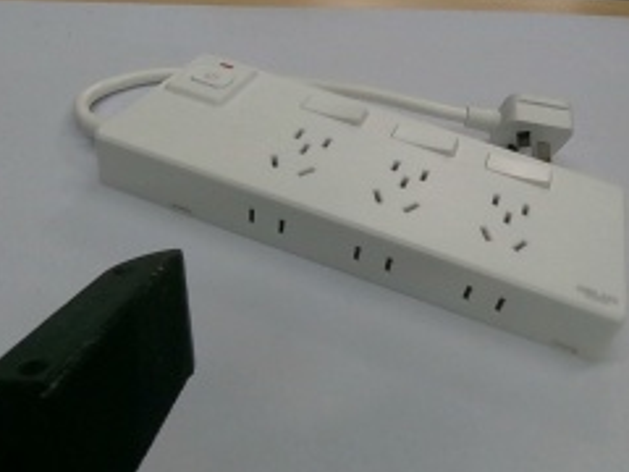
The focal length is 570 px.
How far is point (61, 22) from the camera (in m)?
0.332
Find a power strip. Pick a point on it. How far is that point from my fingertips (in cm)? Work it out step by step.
Where the fingertips would meet: pixel (418, 279), depth ≈ 11.4 cm
Power strip: pixel (449, 218), depth ≈ 22.3 cm
Ahead = object depth − fingertip depth = 22.3 − 11.4 = 10.9 cm
Right of the fingertips ≈ 2.1 cm
Down from the fingertips ≈ -1.6 cm
Distance = √(ahead² + right² + down²) = √(10.9² + 2.1² + (-1.6)²) = 11.2 cm
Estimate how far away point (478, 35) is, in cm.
42.6
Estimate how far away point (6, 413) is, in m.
0.061
